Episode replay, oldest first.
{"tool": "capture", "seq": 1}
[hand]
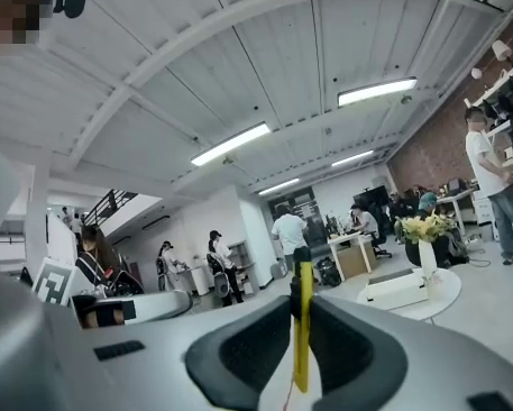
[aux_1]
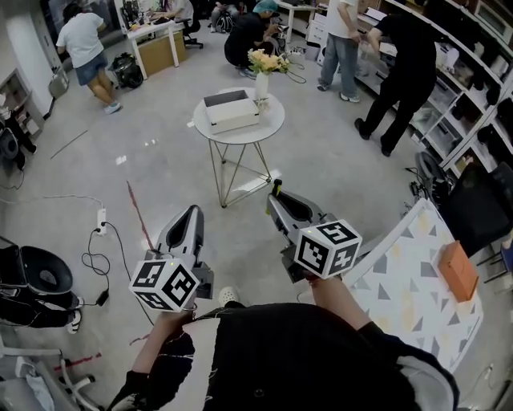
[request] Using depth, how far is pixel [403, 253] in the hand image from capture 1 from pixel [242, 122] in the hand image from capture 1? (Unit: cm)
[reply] About 374 centimetres, straight-line.
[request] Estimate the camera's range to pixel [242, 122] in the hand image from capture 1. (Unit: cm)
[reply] 250 centimetres.
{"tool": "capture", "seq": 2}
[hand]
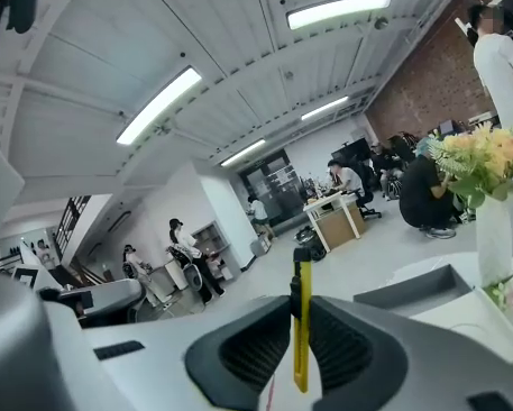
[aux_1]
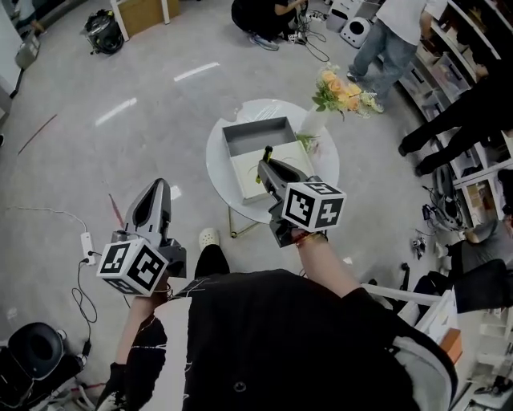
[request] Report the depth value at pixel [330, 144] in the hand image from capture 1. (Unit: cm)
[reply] I'd estimate 379 centimetres.
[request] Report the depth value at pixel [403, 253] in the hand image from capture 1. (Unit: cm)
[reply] Maybe 234 centimetres.
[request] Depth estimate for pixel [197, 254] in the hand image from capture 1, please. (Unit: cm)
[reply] It's about 470 centimetres away.
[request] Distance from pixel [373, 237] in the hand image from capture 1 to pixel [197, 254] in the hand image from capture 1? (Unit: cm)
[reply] Straight line: 447 centimetres.
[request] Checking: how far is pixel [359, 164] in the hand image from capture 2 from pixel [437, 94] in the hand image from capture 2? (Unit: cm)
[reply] 209 centimetres or so.
